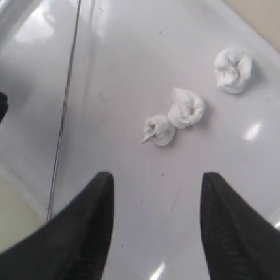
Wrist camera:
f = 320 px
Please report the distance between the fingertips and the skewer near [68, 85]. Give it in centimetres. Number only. 14.3
